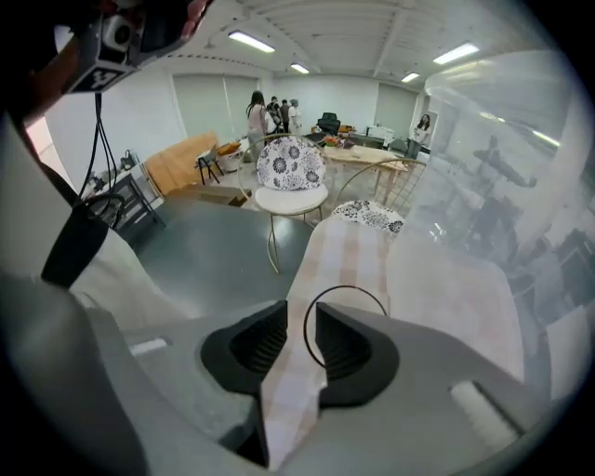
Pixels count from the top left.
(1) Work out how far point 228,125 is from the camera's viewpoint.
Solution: 336 cm
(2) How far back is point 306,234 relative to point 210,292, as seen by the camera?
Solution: 35 cm
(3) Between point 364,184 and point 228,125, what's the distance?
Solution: 426 cm
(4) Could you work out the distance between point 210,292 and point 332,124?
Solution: 365 cm
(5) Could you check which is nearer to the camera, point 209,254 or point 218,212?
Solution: point 209,254
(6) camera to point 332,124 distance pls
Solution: 264 cm
